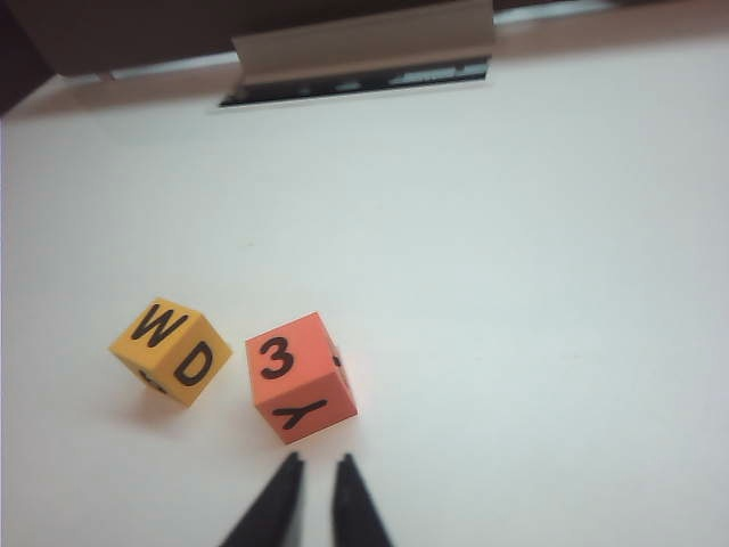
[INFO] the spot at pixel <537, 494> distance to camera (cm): 27.2
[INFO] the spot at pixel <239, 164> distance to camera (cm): 59.9
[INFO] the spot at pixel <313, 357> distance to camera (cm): 30.9
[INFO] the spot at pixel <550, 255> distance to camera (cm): 38.0
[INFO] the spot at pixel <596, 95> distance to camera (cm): 50.5
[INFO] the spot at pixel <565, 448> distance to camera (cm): 28.4
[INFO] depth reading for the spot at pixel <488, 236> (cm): 41.1
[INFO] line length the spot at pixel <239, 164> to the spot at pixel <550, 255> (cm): 37.5
